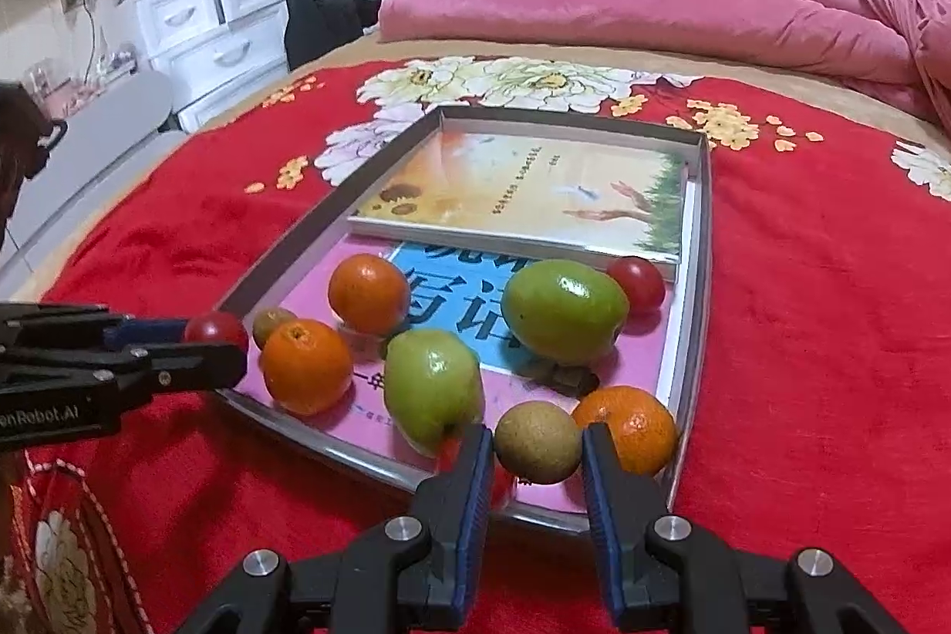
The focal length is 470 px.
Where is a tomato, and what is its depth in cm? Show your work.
Pixel: (642, 281)
Edges: (624, 257), (656, 310)
Size in pixels = sqrt((656 - 624)^2 + (310 - 257)^2) = 62 px
Real size ≈ 3.0 cm
Depth = focal length * real size / size in pixels = 470 * 3.0 / 62 = 22.7 cm
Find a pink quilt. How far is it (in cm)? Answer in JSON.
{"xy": [877, 28], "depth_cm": 48.3}
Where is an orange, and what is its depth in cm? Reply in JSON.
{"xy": [642, 424], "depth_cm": 15.0}
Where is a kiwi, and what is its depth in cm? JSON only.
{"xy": [538, 445], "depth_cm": 10.9}
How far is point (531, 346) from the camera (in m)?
0.199
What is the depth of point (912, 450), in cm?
15.7
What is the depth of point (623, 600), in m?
0.063
